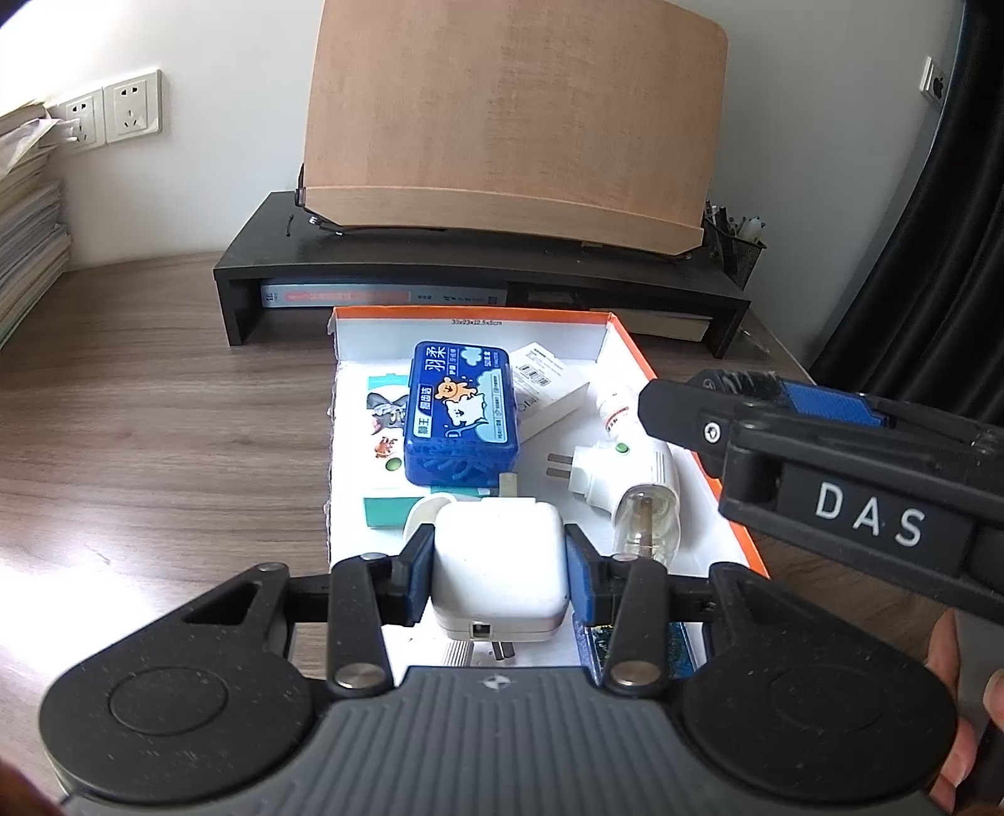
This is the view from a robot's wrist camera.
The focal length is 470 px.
Estimate the camera-relative 3D coordinates of the white plug. Units: inches. Axes: x right, y down, z forward.
(2.3, 1.0, 10.7)
Estimate where the charger is relative to the camera in 3D, returning x, y, z in inches with axes x right, y down, z forward.
(0.0, 1.5, 5.0)
